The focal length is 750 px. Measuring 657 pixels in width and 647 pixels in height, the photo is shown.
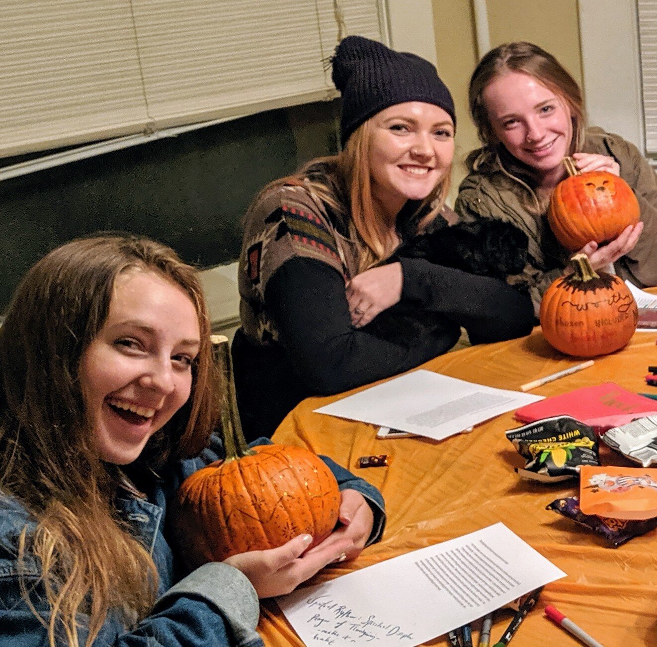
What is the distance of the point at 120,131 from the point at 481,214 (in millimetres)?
1254

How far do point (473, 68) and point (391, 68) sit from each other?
56.4 inches

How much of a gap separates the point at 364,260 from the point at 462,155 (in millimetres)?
1460

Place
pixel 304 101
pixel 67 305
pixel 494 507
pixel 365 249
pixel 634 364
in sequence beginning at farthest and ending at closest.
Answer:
pixel 304 101, pixel 365 249, pixel 634 364, pixel 494 507, pixel 67 305

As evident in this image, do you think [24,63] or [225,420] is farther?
[24,63]

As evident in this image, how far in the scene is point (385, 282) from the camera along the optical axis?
1.93 metres

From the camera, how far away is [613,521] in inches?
39.6

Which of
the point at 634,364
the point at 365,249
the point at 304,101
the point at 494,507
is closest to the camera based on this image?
the point at 494,507

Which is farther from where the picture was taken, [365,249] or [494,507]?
[365,249]

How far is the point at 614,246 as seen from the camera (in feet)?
7.09

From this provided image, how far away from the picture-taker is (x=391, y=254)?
2.13m

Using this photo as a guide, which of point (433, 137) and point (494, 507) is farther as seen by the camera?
point (433, 137)

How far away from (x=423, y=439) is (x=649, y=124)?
205 cm

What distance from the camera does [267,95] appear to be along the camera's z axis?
283cm

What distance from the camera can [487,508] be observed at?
1162mm

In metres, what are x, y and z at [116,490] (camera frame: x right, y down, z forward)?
(-0.31, 0.24, 1.10)

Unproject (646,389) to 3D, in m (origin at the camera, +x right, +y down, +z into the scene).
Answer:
(0.63, 0.13, 1.49)

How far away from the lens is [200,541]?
1087mm

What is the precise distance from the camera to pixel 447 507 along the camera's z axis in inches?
47.1

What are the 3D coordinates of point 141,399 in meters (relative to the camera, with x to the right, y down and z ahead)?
(-0.25, 0.10, 1.01)

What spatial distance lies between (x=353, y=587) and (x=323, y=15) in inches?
95.5

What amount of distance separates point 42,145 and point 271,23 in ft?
3.10

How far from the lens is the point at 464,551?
1.06m
